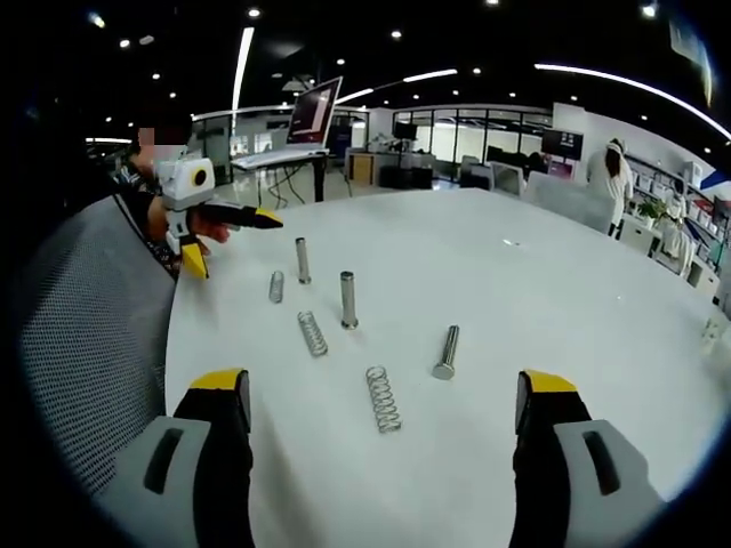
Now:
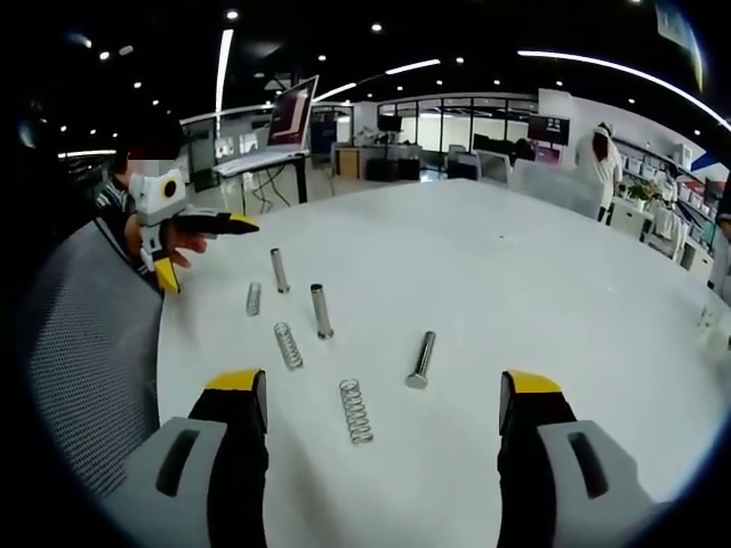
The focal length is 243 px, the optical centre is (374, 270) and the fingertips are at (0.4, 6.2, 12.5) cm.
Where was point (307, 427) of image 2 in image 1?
[333, 415]
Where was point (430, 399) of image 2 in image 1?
[454, 390]
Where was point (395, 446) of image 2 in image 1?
[420, 437]
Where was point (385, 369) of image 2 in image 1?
[411, 359]
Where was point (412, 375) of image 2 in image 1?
[440, 364]
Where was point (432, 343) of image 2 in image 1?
[456, 336]
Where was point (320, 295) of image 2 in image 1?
[350, 283]
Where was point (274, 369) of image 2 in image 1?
[297, 356]
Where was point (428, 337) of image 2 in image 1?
[453, 330]
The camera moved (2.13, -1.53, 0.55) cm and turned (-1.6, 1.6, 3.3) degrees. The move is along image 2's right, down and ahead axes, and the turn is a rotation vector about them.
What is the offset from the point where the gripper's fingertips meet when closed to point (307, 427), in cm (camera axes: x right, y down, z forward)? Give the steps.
Same point in image 1: (333, 415)
Lens distortion: too large to triangulate
Depth ≈ 14.8 cm
Right of the camera ≈ -5.0 cm
Down from the camera ≈ 11.7 cm
From the fingertips = (right, down, depth) − fingertips = (-5.0, 11.7, 14.8) − (0.4, 6.2, 12.5) = (-5.4, 5.5, 2.3) cm
Between the fingers? no
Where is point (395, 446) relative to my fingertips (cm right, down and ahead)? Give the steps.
Same point in image 1: (420, 437)
Lens distortion: too large to triangulate
Depth ≈ 13.6 cm
Right of the camera ≈ 1.4 cm
Down from the camera ≈ 12.3 cm
From the fingertips = (right, down, depth) − fingertips = (1.4, 12.3, 13.6) − (0.4, 6.2, 12.5) = (1.0, 6.1, 1.1) cm
Between the fingers? no
